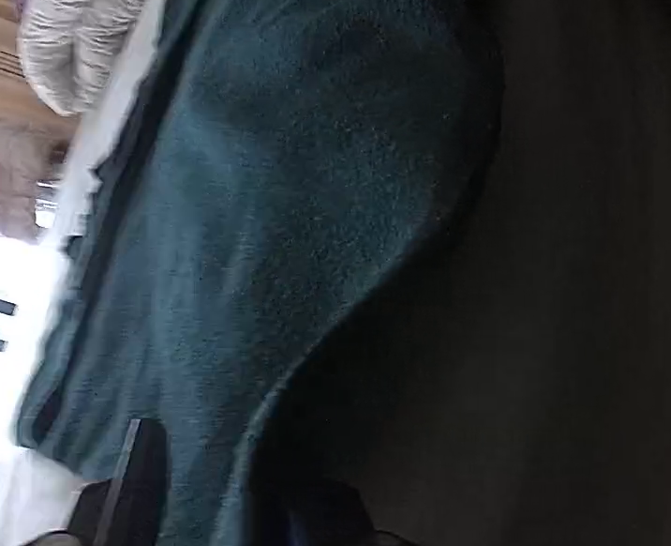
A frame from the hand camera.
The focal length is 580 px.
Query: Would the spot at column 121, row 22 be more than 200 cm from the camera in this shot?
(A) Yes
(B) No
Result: B
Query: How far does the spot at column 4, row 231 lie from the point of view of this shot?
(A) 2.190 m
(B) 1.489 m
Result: A
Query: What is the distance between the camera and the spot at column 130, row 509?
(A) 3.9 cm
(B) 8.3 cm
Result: B
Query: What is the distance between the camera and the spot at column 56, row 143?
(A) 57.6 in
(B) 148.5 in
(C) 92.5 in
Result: C
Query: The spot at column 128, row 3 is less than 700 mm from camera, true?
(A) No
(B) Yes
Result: A
